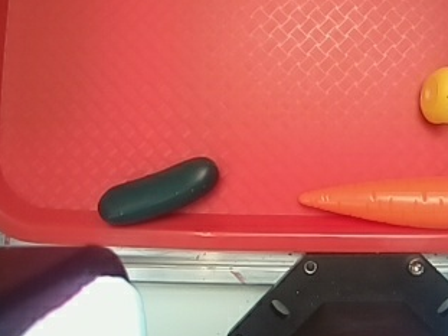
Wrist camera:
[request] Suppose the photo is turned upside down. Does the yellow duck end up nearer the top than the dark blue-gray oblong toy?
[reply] no
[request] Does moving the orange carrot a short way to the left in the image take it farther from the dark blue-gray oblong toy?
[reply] no
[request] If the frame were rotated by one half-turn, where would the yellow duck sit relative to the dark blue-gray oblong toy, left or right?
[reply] left
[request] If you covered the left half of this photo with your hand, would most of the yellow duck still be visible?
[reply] yes
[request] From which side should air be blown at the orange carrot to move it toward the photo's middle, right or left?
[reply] right
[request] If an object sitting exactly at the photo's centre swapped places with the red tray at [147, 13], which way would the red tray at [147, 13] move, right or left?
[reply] right
